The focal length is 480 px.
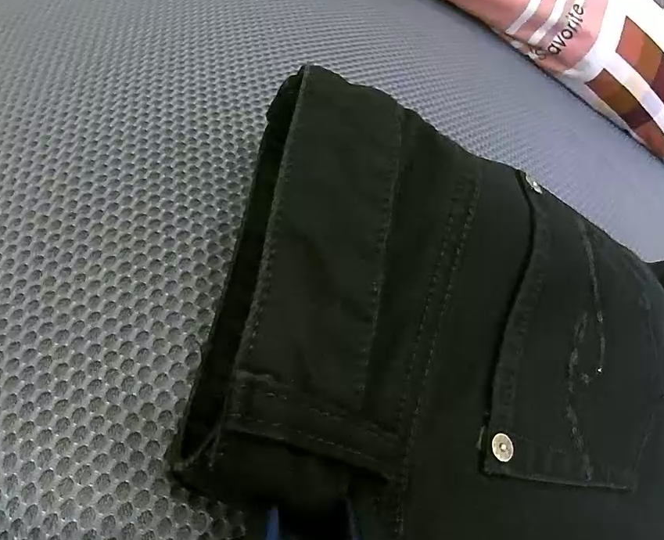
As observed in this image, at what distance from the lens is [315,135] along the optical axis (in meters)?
0.143

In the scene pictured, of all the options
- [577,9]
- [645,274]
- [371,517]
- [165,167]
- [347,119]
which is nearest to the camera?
[371,517]

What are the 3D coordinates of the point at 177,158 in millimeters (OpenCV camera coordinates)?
(-60, -47, 182)

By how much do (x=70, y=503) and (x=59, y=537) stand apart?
0.39 inches

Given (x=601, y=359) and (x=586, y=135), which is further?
(x=586, y=135)

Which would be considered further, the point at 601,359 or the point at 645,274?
the point at 645,274

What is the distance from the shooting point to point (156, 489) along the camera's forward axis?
0.116 m

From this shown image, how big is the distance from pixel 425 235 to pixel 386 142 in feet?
0.107

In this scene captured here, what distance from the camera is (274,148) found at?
153 millimetres

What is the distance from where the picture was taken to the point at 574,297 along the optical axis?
0.589 feet

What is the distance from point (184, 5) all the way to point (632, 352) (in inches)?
12.17

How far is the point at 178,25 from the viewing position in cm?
24.0

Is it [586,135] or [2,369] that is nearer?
[2,369]

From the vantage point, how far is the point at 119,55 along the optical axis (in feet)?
0.681

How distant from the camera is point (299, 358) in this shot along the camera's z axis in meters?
0.110

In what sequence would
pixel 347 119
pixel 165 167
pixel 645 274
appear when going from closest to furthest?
pixel 347 119, pixel 165 167, pixel 645 274

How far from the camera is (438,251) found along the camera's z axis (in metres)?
0.150

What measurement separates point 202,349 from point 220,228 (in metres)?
0.050

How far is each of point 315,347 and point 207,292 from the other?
0.183ft

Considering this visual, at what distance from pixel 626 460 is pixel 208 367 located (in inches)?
6.90

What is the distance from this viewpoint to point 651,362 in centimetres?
20.1

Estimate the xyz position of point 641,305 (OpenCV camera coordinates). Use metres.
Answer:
(0.157, 0.009, 0.207)

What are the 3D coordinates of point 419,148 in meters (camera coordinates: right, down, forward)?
(0.030, -0.043, 0.162)
